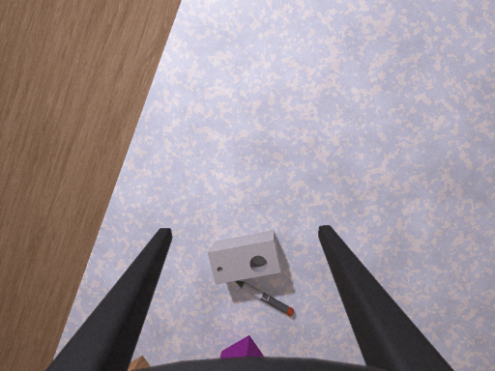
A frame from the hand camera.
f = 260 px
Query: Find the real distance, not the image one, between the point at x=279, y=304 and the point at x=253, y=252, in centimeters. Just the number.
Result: 9
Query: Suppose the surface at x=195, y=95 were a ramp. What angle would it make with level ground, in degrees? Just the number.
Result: 0
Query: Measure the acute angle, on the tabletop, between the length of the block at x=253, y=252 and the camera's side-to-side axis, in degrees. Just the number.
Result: 13
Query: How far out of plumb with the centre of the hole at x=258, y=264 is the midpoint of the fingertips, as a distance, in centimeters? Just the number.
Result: 9
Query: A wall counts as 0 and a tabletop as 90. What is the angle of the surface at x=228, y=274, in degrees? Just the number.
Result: 90
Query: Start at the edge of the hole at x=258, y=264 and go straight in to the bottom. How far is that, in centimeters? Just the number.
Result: 2
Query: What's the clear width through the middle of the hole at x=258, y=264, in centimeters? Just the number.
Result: 2
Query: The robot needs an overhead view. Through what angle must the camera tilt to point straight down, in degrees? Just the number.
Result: 8
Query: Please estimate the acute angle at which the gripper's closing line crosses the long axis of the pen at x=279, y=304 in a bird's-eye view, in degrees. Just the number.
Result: 29
